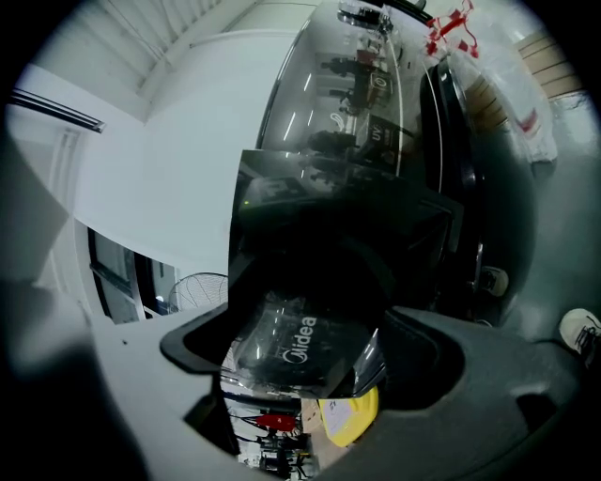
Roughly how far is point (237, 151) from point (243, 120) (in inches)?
9.58

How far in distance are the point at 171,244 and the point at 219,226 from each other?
46.5 cm

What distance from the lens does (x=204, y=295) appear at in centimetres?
79.9

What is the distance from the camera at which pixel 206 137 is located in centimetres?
76.7

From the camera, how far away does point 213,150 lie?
0.788m

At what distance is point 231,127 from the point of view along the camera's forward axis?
0.772 metres

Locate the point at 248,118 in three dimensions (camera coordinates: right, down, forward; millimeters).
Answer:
(-369, -821, 772)

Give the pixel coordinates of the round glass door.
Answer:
(356, 85)

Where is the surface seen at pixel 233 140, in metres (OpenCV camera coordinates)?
(-0.462, -0.657, 0.789)

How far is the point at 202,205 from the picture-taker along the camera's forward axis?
0.840m

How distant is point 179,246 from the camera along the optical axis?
86.7cm

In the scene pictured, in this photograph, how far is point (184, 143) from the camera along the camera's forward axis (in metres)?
0.757

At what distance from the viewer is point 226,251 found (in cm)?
89.7

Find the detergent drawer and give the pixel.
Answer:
[301, 344]
